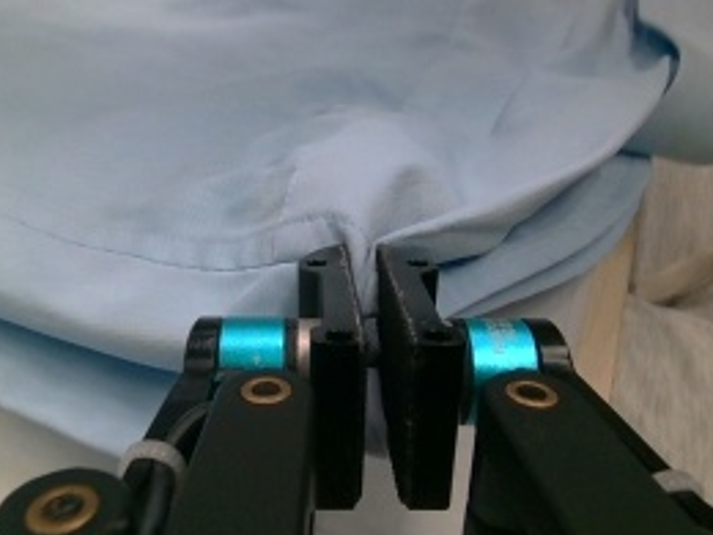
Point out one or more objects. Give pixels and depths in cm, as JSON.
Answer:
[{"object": "cloth", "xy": [204, 119], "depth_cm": 19.6}]

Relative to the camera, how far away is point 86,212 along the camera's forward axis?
0.17 meters

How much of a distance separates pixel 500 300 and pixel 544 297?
1.8 cm

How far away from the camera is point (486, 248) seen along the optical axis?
16.7 cm

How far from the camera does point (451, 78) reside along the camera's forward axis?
0.22 meters

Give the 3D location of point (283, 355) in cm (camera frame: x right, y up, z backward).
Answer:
(-1.0, -1.2, -8.4)

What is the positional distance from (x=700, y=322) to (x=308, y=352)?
0.25m

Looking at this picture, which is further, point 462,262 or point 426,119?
point 426,119

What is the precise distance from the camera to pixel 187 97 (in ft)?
0.66

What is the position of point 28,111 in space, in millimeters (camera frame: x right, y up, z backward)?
(-108, 51, -187)

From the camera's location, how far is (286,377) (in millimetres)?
74

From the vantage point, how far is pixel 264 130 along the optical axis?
0.20 meters

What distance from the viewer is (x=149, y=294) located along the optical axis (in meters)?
0.14

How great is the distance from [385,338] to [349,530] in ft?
0.17

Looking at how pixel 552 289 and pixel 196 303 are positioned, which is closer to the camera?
pixel 196 303

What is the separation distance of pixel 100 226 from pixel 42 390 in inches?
2.17

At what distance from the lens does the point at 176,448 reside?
6.8cm

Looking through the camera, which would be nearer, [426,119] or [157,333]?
[157,333]
